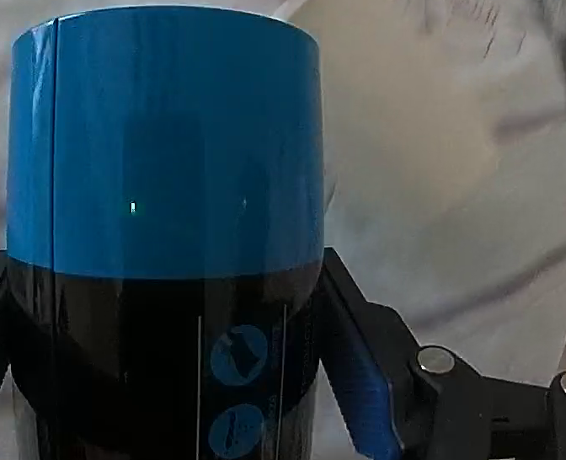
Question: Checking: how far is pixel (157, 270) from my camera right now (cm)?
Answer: 8 centimeters

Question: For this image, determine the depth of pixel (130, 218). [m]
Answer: 0.07 meters

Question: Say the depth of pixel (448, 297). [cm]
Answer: 21 centimeters

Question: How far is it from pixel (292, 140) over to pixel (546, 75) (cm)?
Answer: 25 centimeters

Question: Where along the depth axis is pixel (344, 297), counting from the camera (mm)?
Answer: 98 millimeters

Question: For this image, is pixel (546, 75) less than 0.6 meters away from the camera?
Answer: yes

